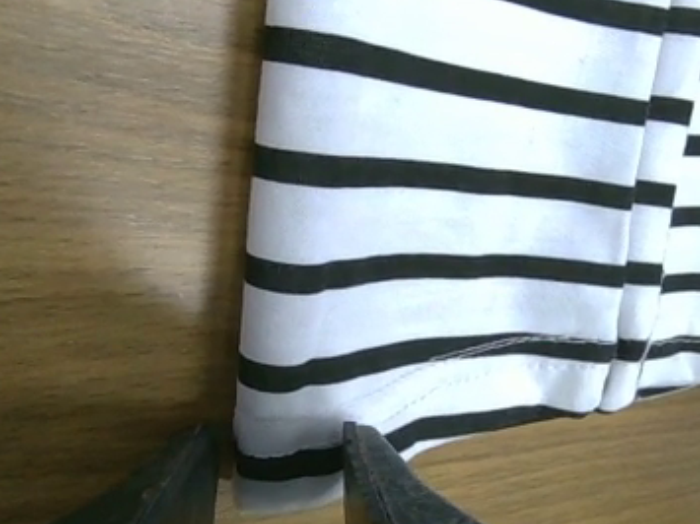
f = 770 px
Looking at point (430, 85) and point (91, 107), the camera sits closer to point (91, 107).
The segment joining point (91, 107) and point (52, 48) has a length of 1 centimetre.
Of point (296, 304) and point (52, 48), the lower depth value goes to point (52, 48).
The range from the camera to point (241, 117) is 13 centimetres.
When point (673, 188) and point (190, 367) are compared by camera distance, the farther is point (673, 188).
